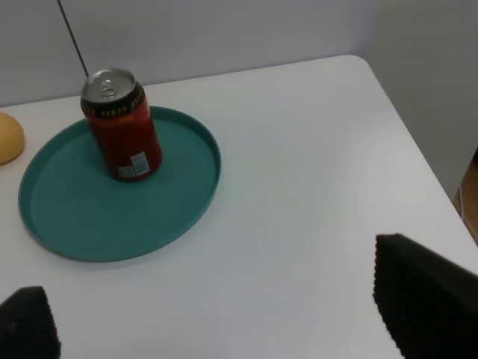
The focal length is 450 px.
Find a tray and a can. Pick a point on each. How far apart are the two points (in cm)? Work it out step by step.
Tray: at (75, 217), depth: about 46.1 cm
Can: at (121, 127), depth: about 42.9 cm
Offset in the image plane: about 10.3 cm
Depth offset = 46.1 - 42.9 = 3.2 cm
Straight-line distance = sqrt(offset in the image plane^2 + depth offset^2) = sqrt(10.3^2 + 3.2^2) = 10.8 cm
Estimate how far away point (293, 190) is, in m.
0.462
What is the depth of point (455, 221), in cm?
41.1
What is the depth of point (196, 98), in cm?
60.1
